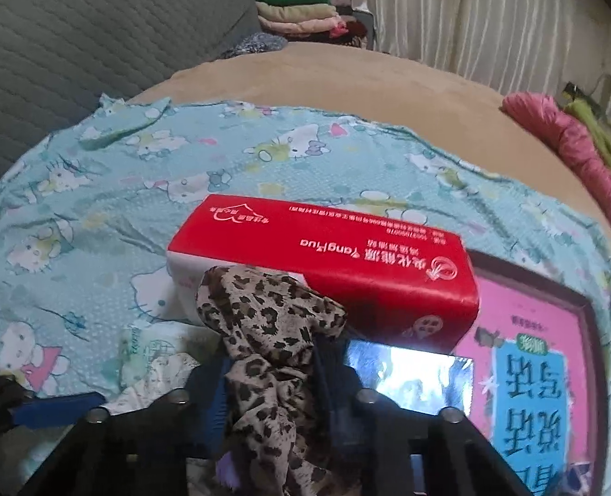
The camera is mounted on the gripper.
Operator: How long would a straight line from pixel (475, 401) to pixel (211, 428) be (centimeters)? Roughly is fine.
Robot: The distance is about 19 centimeters.
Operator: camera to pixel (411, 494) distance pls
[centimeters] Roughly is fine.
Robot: 4 centimeters, roughly.
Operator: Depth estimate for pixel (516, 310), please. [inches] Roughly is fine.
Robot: I'd say 8 inches.
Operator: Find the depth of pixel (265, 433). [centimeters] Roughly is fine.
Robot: 8 centimeters or so.
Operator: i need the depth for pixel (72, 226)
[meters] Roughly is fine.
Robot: It's roughly 0.25 meters from the lens.
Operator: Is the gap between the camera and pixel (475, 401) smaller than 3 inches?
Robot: No
